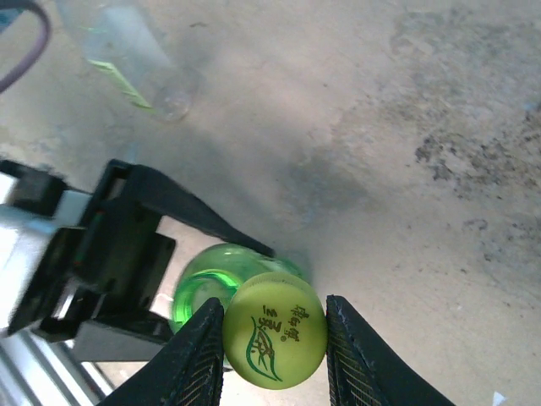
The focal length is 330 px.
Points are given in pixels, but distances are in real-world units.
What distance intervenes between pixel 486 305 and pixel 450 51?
275mm

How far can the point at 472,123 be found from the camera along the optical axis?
0.34 metres

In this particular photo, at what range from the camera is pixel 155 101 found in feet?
1.25

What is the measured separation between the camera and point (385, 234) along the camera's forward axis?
32.9 centimetres

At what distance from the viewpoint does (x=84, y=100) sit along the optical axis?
43.5 centimetres

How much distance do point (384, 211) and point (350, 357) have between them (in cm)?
28.4

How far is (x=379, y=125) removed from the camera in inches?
14.20

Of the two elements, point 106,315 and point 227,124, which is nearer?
point 106,315

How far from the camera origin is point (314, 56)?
0.40 meters

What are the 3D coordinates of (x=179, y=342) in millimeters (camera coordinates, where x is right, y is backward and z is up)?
(-18, -67, -29)

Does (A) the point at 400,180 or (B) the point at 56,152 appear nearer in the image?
(A) the point at 400,180

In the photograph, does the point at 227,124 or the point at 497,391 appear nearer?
the point at 497,391

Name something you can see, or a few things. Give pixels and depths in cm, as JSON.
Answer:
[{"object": "yellow-green cap", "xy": [275, 328], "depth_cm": 9.3}]

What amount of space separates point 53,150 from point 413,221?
1.439 ft

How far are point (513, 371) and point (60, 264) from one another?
1.149 ft

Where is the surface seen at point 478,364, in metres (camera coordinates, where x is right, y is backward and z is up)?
(0.181, -0.287, -0.143)

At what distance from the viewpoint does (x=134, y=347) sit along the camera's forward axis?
0.548 ft

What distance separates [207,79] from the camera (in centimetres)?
41.3
